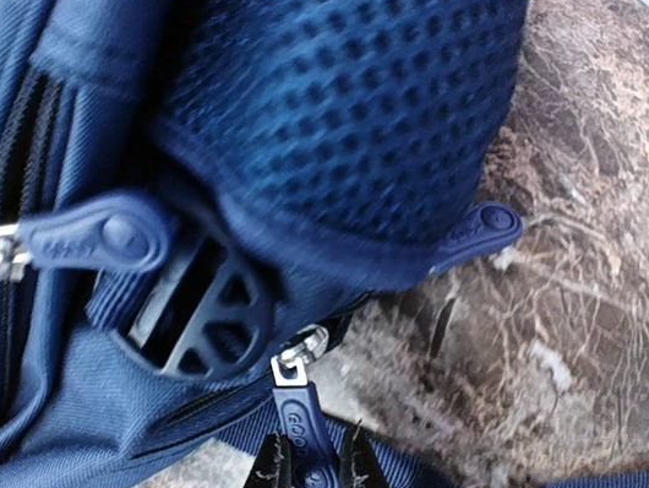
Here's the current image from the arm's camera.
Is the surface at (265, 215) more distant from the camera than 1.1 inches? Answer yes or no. Yes.
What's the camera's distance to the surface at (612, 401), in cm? 9
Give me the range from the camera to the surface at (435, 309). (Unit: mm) 108
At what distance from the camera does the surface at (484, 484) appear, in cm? 10
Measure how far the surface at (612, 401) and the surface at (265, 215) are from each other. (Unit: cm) 10
